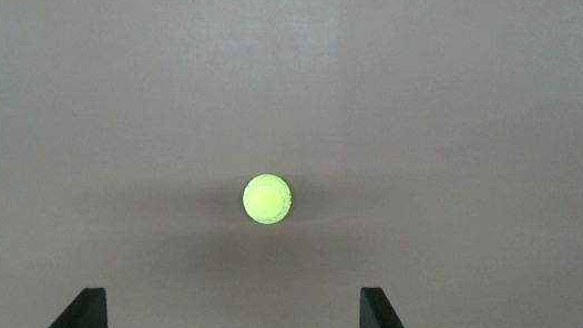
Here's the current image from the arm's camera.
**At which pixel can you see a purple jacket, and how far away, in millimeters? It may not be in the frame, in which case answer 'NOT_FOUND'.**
NOT_FOUND

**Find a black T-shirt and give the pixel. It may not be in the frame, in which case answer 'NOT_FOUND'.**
NOT_FOUND

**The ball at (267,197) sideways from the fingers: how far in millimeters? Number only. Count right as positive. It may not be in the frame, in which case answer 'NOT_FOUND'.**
17

